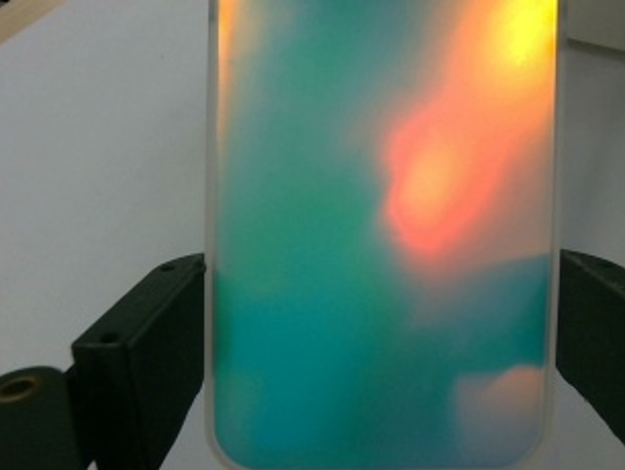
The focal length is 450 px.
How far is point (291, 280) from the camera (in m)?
0.09
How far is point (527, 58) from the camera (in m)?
0.09
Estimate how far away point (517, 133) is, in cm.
9.0
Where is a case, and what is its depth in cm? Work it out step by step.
Location: (380, 256)
Endpoints: (211, 238), (554, 238)
Size in pixels = 554 - 211 = 343 px
Physical size ≈ 7.1 cm
Distance = focal length * physical size / size in pixels = 450 * 7.1 / 343 = 9.3 cm
